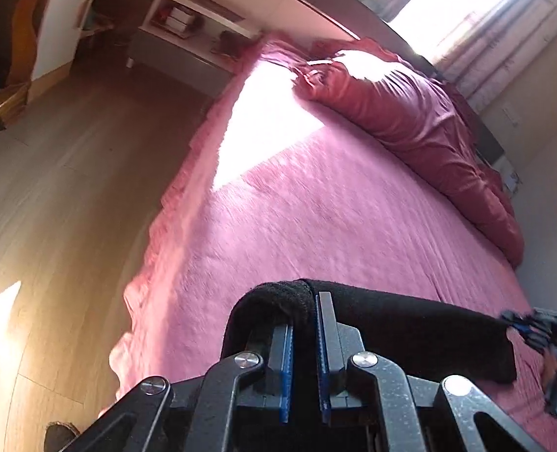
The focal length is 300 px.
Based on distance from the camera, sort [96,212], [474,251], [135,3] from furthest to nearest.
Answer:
[135,3] > [474,251] > [96,212]

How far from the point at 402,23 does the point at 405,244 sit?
5.103 ft

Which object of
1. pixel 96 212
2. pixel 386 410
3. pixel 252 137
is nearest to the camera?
pixel 386 410

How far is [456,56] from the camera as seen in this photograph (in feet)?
4.83

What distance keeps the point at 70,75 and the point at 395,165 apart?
1496 millimetres

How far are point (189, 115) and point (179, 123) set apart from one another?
95mm

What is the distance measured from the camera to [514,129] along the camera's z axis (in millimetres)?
1900

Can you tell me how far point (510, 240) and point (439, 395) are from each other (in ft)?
5.78

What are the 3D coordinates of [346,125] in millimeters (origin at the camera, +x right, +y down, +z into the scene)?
(224, -338, 962)

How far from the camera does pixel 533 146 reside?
78.45 inches

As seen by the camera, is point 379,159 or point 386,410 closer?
point 386,410

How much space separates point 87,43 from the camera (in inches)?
44.46

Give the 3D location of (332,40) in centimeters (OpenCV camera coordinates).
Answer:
(28.2, -102.6, 143.3)

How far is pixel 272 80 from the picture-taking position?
0.88m

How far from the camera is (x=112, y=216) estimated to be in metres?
0.82

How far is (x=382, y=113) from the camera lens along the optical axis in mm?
968

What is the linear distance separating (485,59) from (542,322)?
6.280 feet

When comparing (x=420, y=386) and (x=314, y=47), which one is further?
(x=314, y=47)

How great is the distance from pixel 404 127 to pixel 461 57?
1110mm

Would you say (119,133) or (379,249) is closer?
(379,249)

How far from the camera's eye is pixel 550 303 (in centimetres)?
149.6

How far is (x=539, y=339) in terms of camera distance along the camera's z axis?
13.87 inches

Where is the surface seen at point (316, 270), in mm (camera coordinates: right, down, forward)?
(54, 66, 436)
